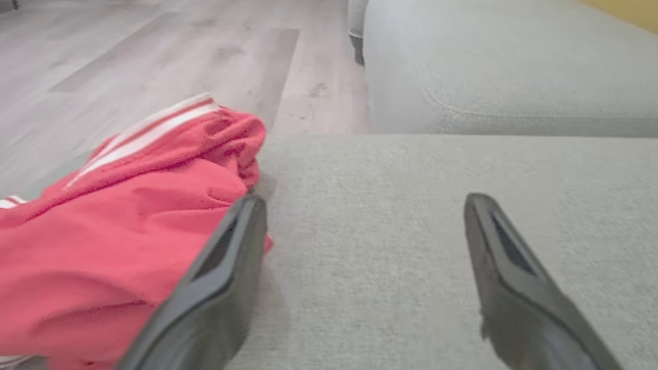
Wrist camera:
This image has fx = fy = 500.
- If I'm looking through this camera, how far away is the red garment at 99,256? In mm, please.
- 217 mm.
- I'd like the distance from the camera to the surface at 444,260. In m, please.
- 0.291 m.
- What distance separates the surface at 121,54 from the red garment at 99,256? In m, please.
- 1.979 m.
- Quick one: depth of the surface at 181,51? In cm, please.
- 204.9 cm.
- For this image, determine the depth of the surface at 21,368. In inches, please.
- 9.5 in.
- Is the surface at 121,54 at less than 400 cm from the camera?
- Yes.
